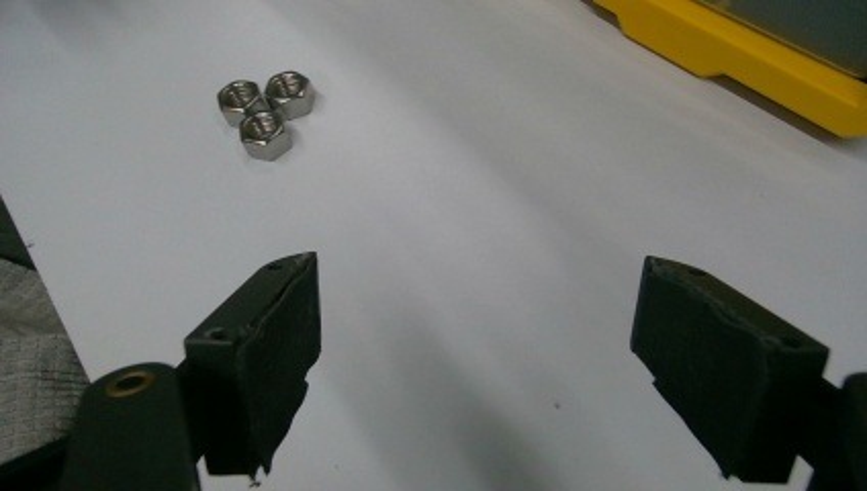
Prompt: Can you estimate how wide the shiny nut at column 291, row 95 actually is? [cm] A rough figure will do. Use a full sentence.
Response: For the shiny nut at column 291, row 95, the width is 2 centimetres.

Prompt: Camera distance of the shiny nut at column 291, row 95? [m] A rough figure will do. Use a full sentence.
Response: The range from the camera to the shiny nut at column 291, row 95 is 0.22 metres.

